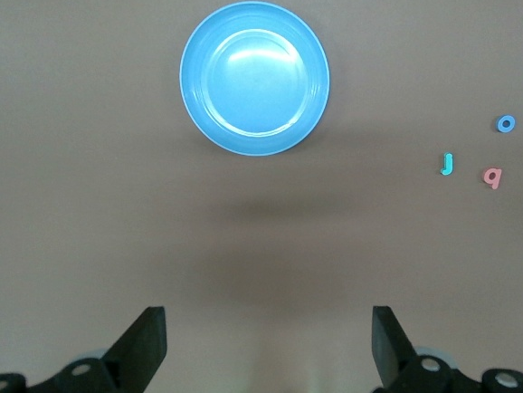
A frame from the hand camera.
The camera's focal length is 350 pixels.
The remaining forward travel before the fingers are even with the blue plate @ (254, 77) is 13.1 inches.
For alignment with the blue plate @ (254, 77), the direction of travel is left.
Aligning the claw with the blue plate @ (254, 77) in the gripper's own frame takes 1.7 inches to the left and 6.9 inches up.
